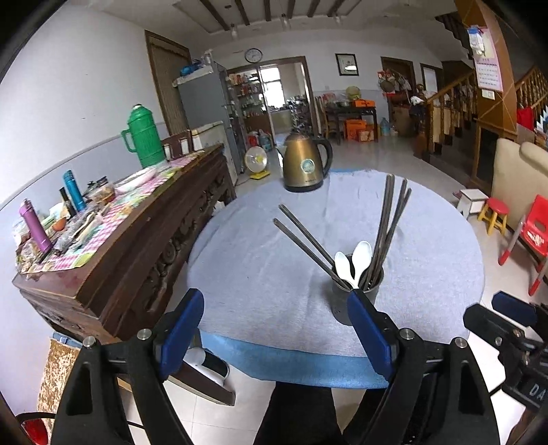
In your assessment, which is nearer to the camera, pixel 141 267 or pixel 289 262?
pixel 141 267

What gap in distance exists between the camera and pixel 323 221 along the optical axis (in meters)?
0.595

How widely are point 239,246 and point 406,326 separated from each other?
45.2 centimetres

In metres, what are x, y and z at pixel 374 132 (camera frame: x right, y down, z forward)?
(2.107, -2.118, 3.632)

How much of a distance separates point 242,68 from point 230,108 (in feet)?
5.963

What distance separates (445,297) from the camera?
0.299m

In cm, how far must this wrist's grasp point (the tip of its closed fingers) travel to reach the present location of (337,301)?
21.1

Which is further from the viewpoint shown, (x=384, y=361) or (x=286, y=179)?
(x=286, y=179)

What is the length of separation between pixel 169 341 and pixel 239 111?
422.3cm

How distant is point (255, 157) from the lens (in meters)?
2.628

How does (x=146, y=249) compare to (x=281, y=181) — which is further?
(x=281, y=181)

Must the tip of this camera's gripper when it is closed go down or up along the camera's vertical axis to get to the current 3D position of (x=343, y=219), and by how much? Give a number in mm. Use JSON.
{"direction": "up", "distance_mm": 79}

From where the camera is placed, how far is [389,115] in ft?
12.793

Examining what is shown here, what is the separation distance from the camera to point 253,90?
383.8cm

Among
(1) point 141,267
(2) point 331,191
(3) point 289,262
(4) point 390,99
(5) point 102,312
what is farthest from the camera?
(4) point 390,99

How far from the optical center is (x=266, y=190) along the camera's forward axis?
0.856 metres

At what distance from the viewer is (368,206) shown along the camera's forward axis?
615 mm

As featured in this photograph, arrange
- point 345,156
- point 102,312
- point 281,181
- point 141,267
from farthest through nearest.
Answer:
point 345,156
point 281,181
point 141,267
point 102,312

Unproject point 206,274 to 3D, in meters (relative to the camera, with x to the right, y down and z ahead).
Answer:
(-0.167, 0.099, 0.504)

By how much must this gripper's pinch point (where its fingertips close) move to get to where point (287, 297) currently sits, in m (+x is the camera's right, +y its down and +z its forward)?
(0.029, 0.089, 0.274)

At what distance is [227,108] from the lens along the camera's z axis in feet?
8.477

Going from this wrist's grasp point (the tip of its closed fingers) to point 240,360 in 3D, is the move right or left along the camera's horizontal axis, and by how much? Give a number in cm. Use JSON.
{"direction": "left", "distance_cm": 5.6}

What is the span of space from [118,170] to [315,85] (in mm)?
4248

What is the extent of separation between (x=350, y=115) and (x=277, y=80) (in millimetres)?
1845

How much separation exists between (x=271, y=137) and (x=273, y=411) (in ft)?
15.324

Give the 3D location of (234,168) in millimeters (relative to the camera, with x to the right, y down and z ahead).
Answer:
(-540, -933, 2811)

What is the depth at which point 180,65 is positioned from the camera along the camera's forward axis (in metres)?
2.325
